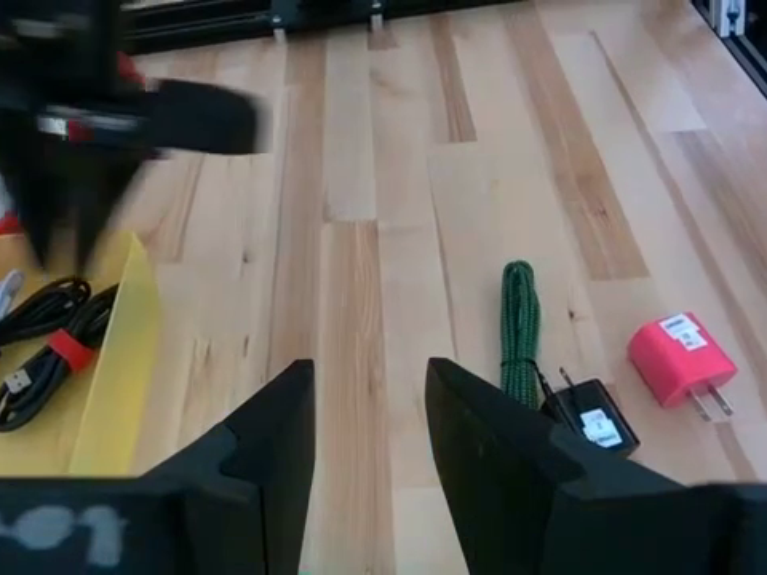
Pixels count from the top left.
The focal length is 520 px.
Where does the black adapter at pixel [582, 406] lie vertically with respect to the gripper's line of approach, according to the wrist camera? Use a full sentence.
In the end effector frame, the vertical misalignment between the approach axis and the black adapter at pixel [582, 406] is 3.7 inches down.
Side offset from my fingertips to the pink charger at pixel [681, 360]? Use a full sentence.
The TCP must translate sideways to align with the pink charger at pixel [681, 360], by 7.0 inches right.
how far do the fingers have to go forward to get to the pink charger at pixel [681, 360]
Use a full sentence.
Moving straight along its axis, the tool tip reaches the level of the pink charger at pixel [681, 360] after 5.9 inches.
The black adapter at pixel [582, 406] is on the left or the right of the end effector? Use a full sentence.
To grasp the black adapter at pixel [582, 406], the jaws have to slide right.
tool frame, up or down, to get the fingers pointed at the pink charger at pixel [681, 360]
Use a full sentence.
In the gripper frame, the vertical direction toward the pink charger at pixel [681, 360] is down.
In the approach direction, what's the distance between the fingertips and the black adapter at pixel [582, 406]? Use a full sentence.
The forward offset of the black adapter at pixel [582, 406] from the gripper's fingertips along the gripper's pointing direction is 5.4 inches.
